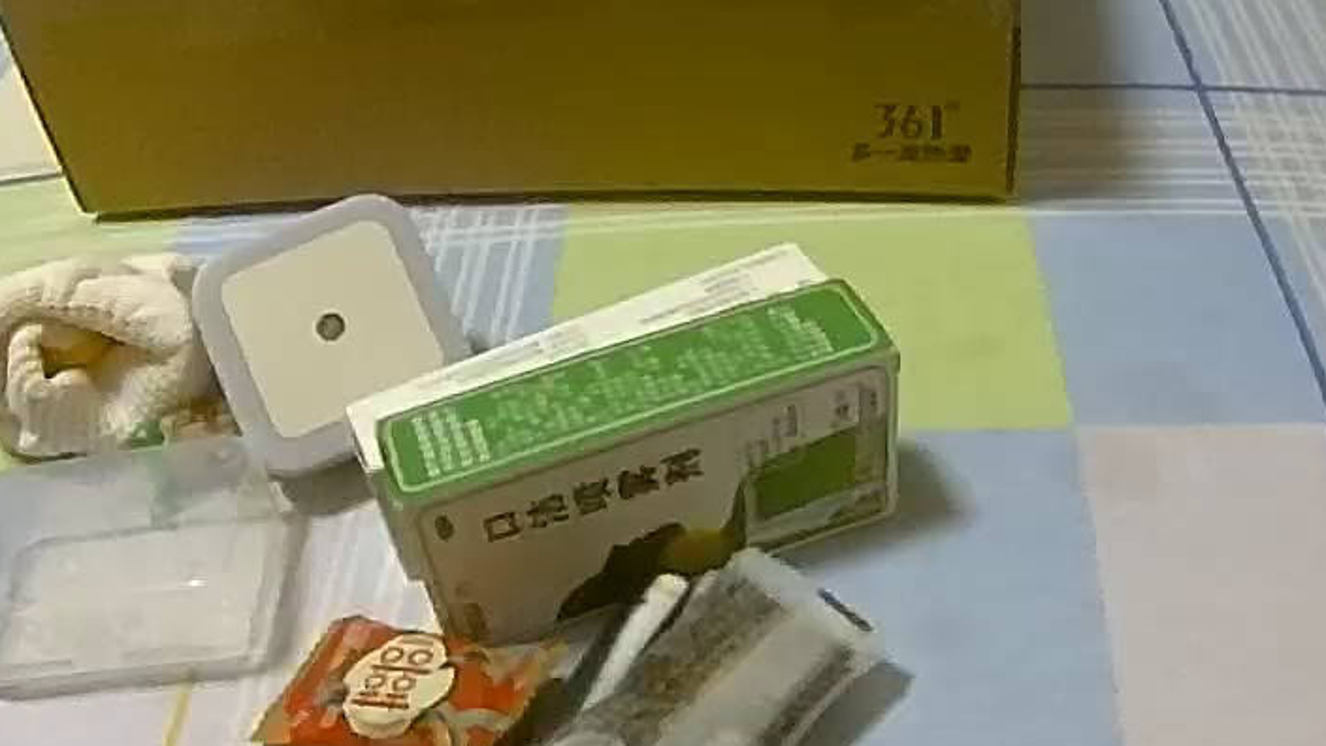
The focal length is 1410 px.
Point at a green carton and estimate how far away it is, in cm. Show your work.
Location: (648, 453)
Opposite edges: (395, 547), (899, 358)
Apparent size = sqrt((899 - 395)^2 + (547 - 358)^2) = 538 px
Actual size: about 11.8 cm
Distance = focal length * actual size / apparent size = 1410 * 11.8 / 538 = 30.9 cm
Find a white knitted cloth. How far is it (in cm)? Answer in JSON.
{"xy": [66, 351], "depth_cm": 37.4}
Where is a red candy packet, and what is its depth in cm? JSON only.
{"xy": [413, 697], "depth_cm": 30.4}
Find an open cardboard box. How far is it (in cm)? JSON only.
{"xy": [515, 14], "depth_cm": 39.3}
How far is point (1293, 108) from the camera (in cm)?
45.6
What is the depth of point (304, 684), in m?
0.325
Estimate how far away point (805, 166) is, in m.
0.427
